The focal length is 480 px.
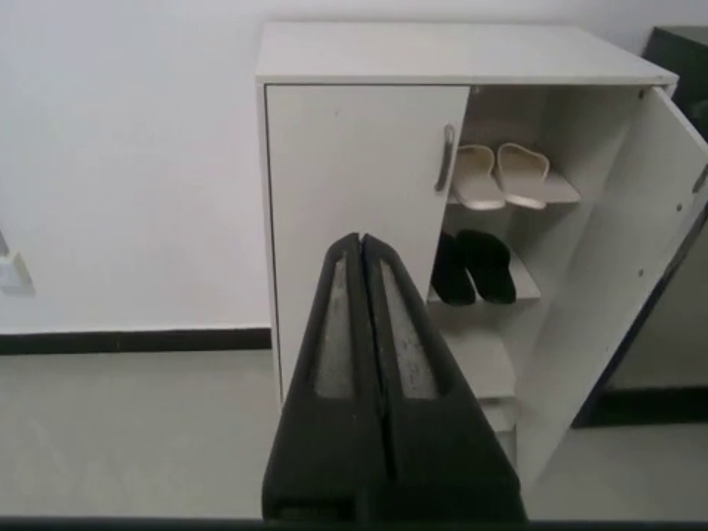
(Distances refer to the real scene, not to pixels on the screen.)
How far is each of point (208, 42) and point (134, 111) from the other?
7.47 inches

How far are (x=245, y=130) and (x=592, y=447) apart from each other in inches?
41.10

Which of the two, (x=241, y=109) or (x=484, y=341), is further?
(x=484, y=341)

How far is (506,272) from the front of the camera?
0.995 m

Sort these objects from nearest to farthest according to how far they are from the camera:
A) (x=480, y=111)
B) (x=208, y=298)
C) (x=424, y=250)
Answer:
(x=424, y=250) < (x=480, y=111) < (x=208, y=298)

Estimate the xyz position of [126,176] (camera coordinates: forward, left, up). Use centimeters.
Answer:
(93.2, 45.5, 17.8)

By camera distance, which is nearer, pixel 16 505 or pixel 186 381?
pixel 16 505

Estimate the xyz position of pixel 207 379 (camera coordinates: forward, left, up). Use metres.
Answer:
(1.168, 0.365, -0.284)

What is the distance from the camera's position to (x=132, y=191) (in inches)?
37.53

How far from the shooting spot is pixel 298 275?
29.31 inches

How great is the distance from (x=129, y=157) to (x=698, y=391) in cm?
134.3

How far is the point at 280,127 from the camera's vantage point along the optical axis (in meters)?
0.592

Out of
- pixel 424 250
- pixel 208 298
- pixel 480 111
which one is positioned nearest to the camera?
pixel 424 250

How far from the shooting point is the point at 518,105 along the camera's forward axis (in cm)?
95.0

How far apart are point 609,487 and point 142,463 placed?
3.359 ft

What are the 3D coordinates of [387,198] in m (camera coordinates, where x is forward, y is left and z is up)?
(0.687, -0.045, 0.095)

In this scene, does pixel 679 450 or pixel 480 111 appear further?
pixel 679 450

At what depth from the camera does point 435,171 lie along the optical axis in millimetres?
673

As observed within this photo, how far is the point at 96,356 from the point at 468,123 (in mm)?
1043

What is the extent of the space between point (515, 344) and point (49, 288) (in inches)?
42.32

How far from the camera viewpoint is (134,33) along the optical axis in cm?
78.3

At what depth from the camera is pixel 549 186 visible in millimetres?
862

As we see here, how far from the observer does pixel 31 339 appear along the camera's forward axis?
1151 mm
